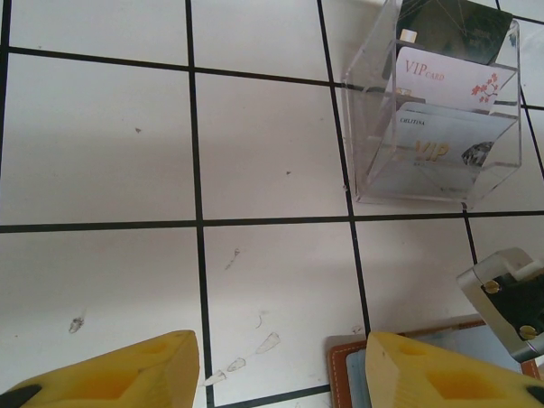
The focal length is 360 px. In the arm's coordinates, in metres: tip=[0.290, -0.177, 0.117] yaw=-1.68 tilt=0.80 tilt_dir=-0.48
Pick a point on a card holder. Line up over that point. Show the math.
Card holder: pixel (434, 125)
Where the gripper would land: (211, 333)
Error right in the image ≈ 0.124 m
Error up in the image ≈ 0.123 m
Image right, in the arm's axes = (cos(yaw), sin(yaw)) = (cos(-1.68), sin(-1.68)) = (-0.109, -0.994)
Image up, in the arm's axes = (-sin(yaw), cos(yaw)) = (0.994, -0.109)
Move = error right × image right + error up × image up = 0.124 × (-0.109, -0.994) + 0.123 × (0.994, -0.109) = (0.109, -0.137) m
New position = tip + move = (0.290, -0.177) + (0.109, -0.137) = (0.399, -0.314) m
Distance to move = √(0.109² + (-0.137)²) = 0.175 m
Lined up before moving (within 0.02 m)? 0.175 ≥ 0.02, so no
